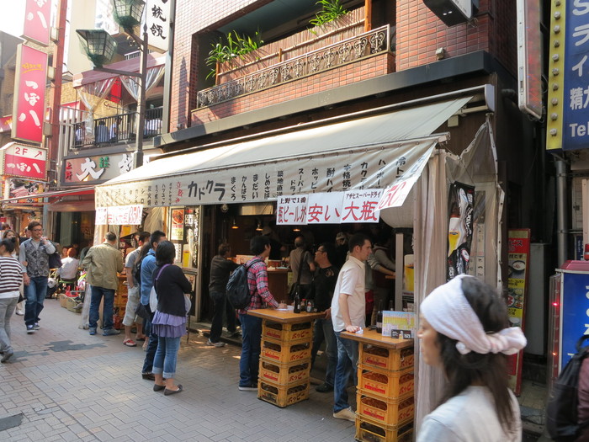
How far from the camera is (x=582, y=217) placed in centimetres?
577

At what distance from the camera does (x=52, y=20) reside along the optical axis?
1689cm

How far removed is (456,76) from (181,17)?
333 inches

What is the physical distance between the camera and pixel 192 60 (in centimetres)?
1081

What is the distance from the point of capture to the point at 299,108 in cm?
778

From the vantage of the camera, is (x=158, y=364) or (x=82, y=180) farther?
(x=82, y=180)

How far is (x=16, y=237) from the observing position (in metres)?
12.1

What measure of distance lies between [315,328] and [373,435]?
7.12 ft

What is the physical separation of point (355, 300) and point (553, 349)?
2320 mm

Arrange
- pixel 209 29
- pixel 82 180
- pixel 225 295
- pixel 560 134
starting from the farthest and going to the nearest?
pixel 82 180 → pixel 209 29 → pixel 225 295 → pixel 560 134

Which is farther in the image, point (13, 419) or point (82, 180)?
point (82, 180)

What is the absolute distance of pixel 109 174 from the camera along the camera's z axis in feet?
45.4

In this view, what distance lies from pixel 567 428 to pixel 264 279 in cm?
417

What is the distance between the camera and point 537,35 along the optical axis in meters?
5.07

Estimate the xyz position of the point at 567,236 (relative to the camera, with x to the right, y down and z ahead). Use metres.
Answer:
(3.98, 0.23, 5.91)

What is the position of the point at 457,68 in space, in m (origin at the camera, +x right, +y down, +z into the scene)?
(2.31, -2.16, 5.75)

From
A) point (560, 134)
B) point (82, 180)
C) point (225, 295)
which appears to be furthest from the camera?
point (82, 180)

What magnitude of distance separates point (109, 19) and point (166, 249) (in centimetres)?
1727

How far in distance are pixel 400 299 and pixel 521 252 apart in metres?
1.91

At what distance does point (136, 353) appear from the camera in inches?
297

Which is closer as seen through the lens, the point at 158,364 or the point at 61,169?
the point at 158,364

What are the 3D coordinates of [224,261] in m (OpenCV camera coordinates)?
(-1.41, 0.81, 8.11)

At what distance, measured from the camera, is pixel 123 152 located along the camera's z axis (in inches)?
530
